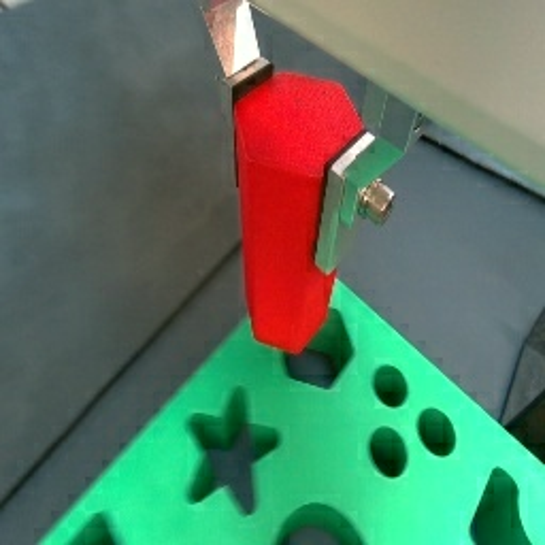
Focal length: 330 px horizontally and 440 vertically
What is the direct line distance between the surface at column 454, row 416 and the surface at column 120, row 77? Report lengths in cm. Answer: That's roughly 27.9 cm.
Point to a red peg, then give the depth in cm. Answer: column 284, row 213, 12.0 cm
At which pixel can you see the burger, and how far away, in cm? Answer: I can't spot any burger.
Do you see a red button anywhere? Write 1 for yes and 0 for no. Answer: 0
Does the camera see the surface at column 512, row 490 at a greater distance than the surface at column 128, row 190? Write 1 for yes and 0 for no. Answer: 0
